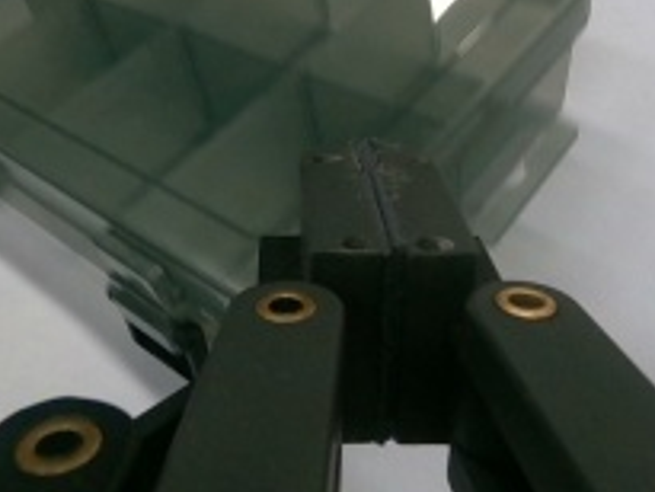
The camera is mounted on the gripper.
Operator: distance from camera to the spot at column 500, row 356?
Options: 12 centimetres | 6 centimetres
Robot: 6 centimetres
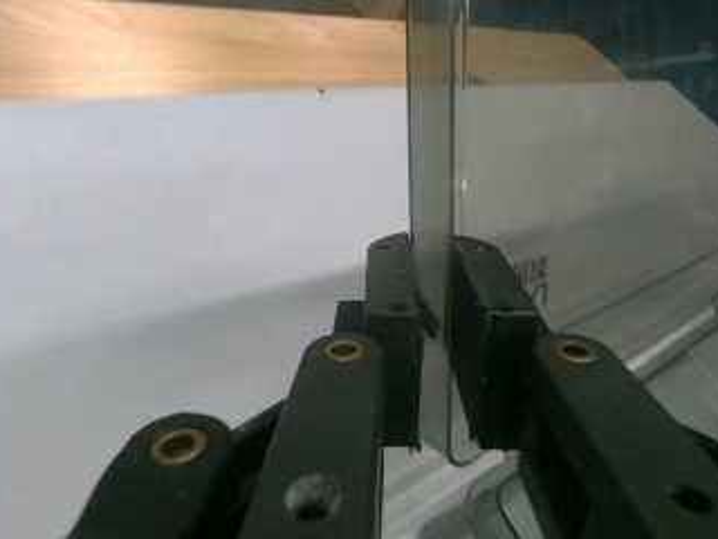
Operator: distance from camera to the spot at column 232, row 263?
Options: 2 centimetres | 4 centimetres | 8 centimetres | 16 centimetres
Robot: 16 centimetres
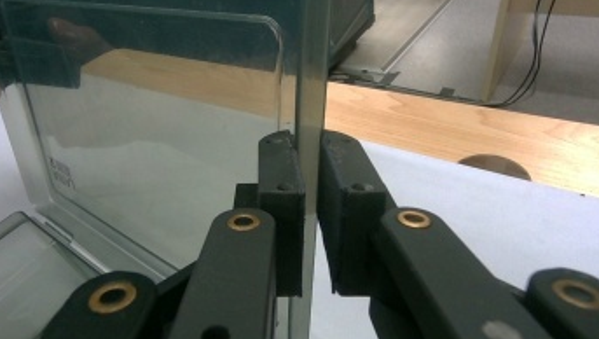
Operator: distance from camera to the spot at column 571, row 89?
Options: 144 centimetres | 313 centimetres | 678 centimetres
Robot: 144 centimetres
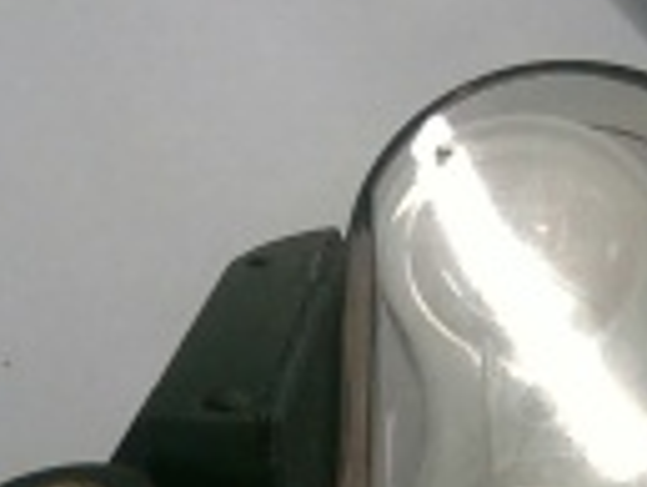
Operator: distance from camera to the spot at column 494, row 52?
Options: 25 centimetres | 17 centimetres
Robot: 17 centimetres
